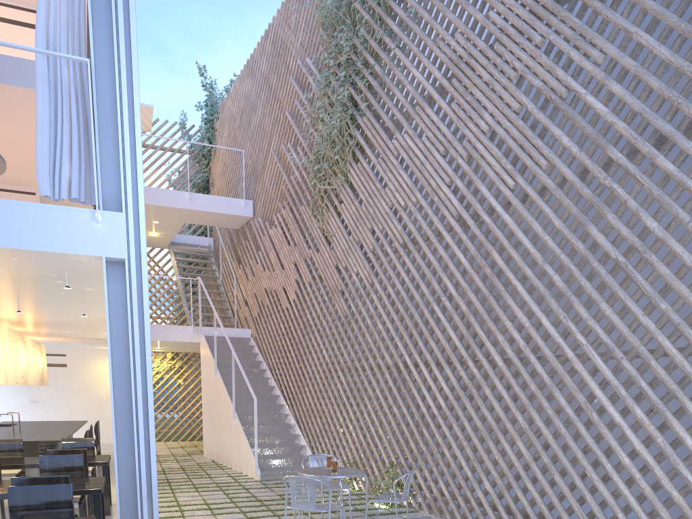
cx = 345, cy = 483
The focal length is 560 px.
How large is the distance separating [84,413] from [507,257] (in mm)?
6159

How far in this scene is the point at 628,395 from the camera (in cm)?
218

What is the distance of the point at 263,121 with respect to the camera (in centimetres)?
557

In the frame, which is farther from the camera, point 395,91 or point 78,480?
point 395,91

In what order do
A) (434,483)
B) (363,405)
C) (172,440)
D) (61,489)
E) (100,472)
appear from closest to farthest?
(61,489), (434,483), (363,405), (100,472), (172,440)

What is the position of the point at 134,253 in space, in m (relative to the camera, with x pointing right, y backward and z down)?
(-0.81, -2.14, -0.88)

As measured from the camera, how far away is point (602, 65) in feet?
11.7

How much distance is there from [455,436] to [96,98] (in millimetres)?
2253

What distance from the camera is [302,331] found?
504cm

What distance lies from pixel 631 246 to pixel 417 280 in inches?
54.3

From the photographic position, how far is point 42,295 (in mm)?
3019

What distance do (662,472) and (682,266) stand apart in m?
0.75

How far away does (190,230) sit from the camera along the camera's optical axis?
7.50 metres

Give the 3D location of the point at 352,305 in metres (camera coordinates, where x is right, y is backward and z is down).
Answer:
(0.05, -4.07, -1.30)

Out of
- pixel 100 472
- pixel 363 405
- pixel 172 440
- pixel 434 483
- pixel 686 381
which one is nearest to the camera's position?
pixel 686 381

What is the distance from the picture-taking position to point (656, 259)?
2.04 meters

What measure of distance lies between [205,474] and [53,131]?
298 centimetres

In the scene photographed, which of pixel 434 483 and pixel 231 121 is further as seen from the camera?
pixel 231 121

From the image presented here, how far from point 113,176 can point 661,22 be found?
3217mm

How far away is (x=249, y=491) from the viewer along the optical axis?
4064mm

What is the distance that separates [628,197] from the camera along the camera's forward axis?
212 cm

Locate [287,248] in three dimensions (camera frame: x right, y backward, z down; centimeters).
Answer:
(-53, -507, -214)

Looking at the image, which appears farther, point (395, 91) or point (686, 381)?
point (395, 91)
